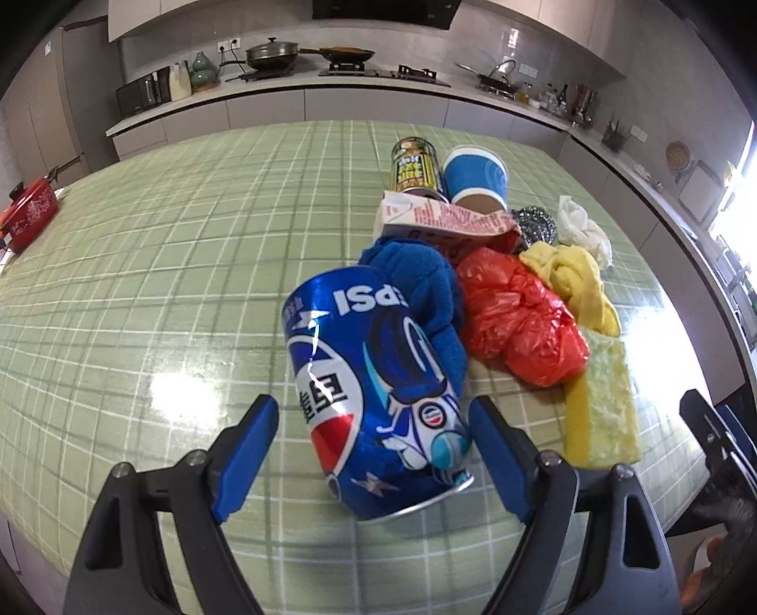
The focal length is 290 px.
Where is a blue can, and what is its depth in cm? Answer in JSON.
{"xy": [390, 436], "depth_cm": 9.1}
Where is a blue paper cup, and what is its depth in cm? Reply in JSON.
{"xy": [474, 171], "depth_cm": 22.3}
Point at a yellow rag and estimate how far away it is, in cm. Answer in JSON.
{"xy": [568, 270], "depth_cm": 17.4}
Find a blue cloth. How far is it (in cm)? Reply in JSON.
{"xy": [414, 265], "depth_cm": 15.1}
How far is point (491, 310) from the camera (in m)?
0.164
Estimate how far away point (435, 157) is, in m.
0.254
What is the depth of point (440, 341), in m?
0.152
